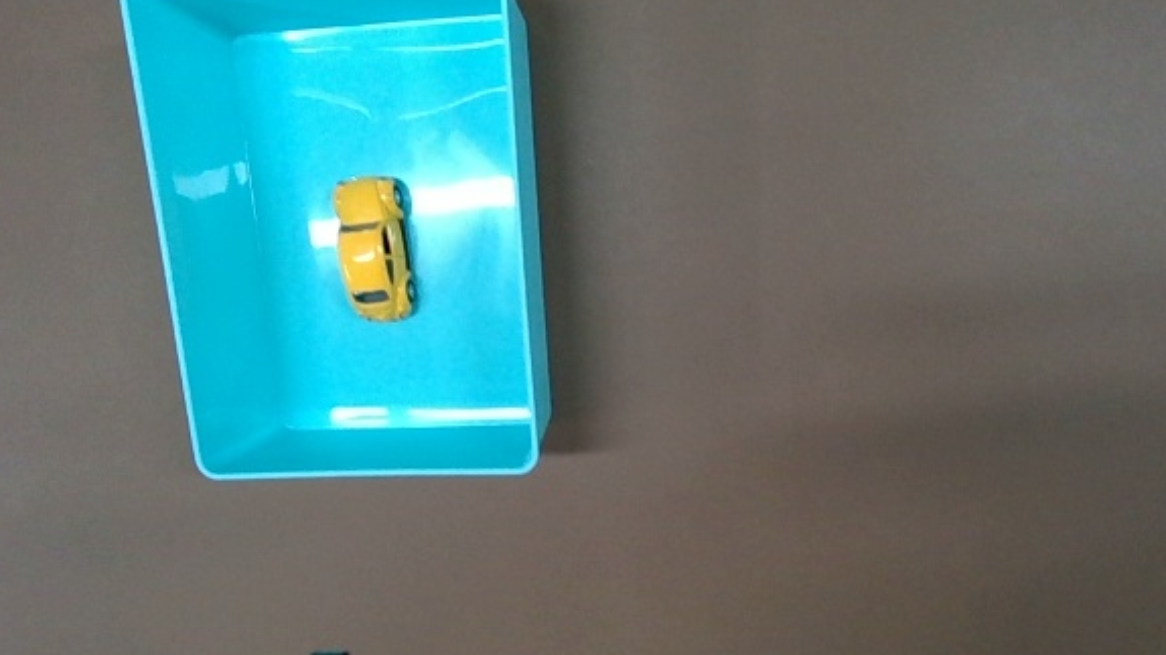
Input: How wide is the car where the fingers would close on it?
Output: 4.8cm
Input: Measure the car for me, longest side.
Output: 10.1cm
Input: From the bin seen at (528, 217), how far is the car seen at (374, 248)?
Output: 12.0cm
